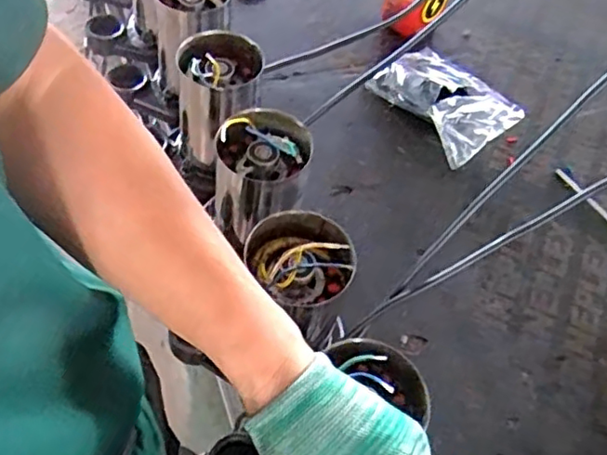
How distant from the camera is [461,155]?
826 mm

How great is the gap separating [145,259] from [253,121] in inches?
11.07

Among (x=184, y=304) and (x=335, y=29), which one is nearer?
(x=184, y=304)

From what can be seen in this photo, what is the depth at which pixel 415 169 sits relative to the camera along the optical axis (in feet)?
2.683

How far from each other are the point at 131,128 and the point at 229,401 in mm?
919

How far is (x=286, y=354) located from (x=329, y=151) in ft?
1.578

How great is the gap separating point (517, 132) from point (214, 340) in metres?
0.660

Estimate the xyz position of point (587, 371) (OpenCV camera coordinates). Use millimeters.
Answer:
(304, 154, 680)

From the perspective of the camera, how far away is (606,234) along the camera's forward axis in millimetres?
794

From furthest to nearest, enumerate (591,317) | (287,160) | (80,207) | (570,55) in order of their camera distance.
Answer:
(570,55) > (591,317) > (287,160) > (80,207)

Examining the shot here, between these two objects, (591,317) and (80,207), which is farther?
(591,317)

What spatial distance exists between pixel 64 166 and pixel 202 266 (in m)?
0.101

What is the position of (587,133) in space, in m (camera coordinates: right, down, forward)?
(0.413, -0.139, 0.910)

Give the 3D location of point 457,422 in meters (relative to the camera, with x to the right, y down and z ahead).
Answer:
(0.153, 0.195, 0.630)

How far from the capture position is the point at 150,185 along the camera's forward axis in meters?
0.371

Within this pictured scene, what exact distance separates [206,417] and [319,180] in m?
0.738

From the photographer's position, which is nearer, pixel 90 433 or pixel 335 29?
pixel 90 433

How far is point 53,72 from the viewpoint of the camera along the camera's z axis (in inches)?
14.37

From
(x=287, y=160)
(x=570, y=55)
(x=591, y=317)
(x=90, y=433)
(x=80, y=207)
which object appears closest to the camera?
(x=90, y=433)

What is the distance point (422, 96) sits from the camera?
33.15 inches

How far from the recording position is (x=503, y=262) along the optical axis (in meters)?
0.739

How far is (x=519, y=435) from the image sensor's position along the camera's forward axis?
24.82 inches

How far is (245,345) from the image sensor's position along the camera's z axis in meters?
0.360
